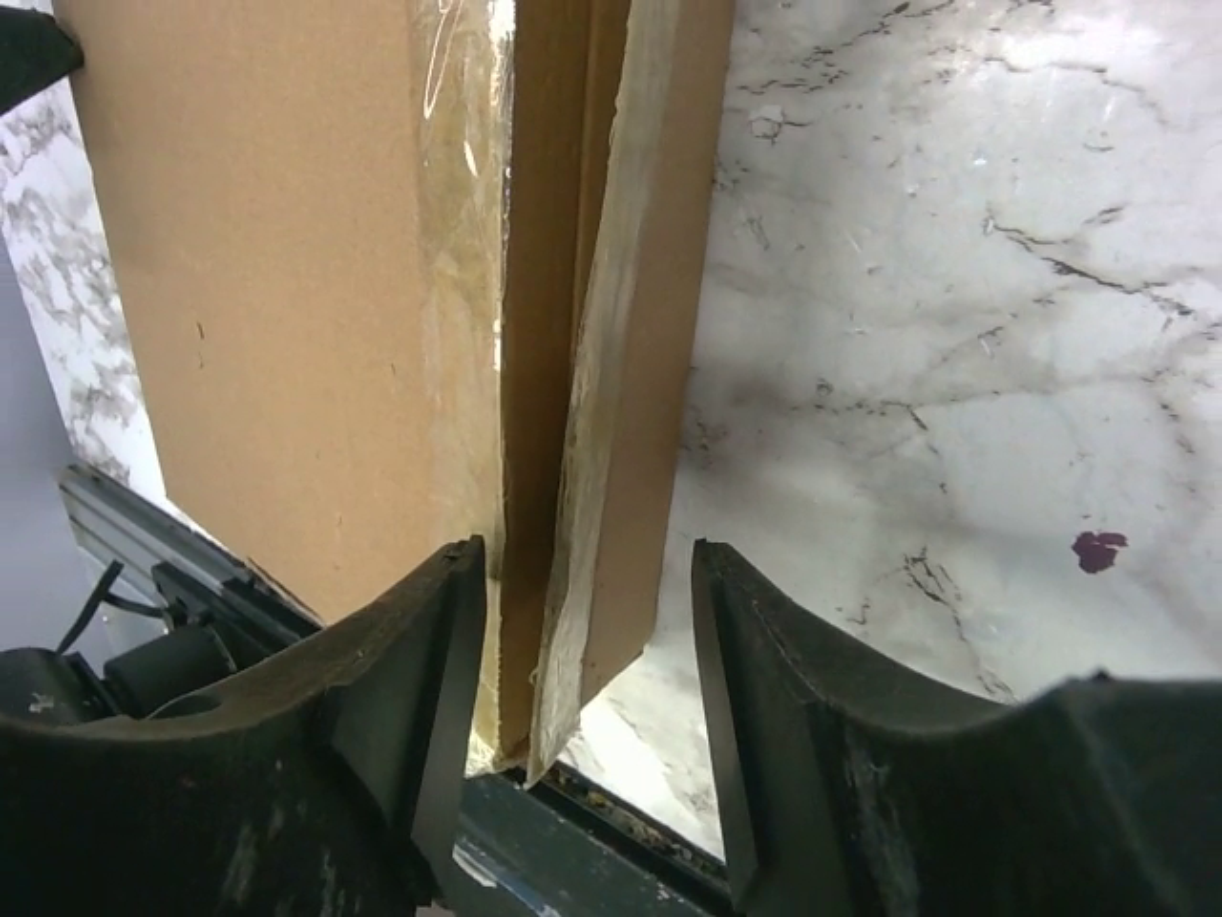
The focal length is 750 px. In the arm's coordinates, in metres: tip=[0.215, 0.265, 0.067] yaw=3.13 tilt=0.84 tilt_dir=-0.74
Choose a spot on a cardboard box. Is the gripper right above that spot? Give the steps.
Cardboard box: pixel (350, 195)
Going straight down, the gripper lands at: (731, 482)
Error right in the picture ≈ -0.047 m
Error up in the picture ≈ 0.069 m
Picture right, in the arm's axes = (cos(yaw), sin(yaw)) = (cos(3.13), sin(3.13)) = (-1.000, 0.012)
Picture up, in the arm's axes = (-sin(yaw), cos(yaw)) = (-0.012, -1.000)
Move = error right · picture right + error up · picture up = -0.047 · (-1.000, 0.012) + 0.069 · (-0.012, -1.000) = (0.046, -0.070) m
New position = tip + move = (0.215, 0.265) + (0.046, -0.070) = (0.261, 0.195) m
Length of the move = √(0.046² + (-0.070)²) = 0.084 m
Lined up (within 0.02 m)? 0.084 ≥ 0.02, so no
